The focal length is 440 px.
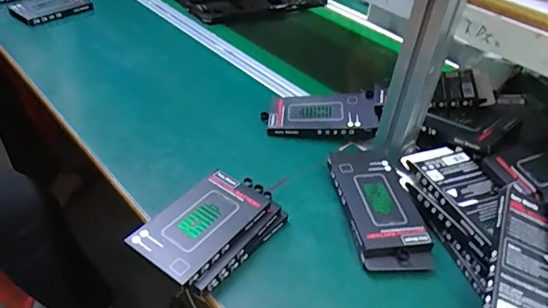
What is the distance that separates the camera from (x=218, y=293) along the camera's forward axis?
0.43m

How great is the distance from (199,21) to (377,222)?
0.61m

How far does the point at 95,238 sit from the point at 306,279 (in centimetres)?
109.7

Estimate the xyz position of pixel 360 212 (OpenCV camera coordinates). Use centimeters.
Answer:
(9.6, 6.5, 49.2)

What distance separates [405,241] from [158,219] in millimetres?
253

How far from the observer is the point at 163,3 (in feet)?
3.12

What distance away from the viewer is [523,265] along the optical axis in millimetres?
408

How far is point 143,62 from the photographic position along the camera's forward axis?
761 millimetres

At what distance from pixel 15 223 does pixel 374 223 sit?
27.29 inches

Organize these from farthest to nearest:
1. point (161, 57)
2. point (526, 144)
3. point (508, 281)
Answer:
1. point (161, 57)
2. point (526, 144)
3. point (508, 281)

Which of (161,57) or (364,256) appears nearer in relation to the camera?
(364,256)

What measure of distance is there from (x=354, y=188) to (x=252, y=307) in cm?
18.2

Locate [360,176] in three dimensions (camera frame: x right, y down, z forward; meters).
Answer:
(0.104, 0.027, 0.532)

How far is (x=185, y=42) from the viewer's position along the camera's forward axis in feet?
2.69

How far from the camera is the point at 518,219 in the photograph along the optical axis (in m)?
0.43

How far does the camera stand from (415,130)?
22.48 inches

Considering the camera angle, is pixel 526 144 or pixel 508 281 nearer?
pixel 508 281

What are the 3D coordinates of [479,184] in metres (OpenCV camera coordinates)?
(0.230, 0.034, 0.496)

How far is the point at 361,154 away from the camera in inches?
22.23

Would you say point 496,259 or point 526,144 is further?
point 526,144

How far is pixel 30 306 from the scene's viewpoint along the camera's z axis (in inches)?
43.52

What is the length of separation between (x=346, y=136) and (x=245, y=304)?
0.28 m

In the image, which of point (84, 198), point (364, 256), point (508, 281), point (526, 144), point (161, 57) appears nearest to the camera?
point (508, 281)
